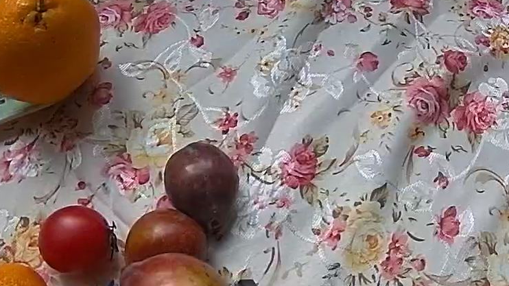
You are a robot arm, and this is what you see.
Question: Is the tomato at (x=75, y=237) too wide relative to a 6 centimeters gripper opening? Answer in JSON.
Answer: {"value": false}

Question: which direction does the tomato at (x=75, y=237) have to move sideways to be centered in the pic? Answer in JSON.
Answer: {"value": "right"}

